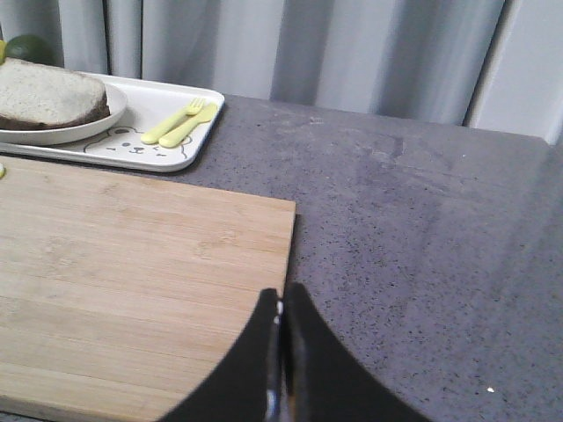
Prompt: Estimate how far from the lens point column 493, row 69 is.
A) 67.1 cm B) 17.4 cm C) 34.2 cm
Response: A)

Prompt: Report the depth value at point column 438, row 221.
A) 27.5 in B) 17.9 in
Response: B)

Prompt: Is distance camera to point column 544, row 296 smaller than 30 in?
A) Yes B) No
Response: A)

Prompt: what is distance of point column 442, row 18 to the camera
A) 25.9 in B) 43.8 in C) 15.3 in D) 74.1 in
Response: A)

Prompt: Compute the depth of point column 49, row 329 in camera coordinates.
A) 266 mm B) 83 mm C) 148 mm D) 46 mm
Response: A)

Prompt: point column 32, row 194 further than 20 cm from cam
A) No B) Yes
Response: B)

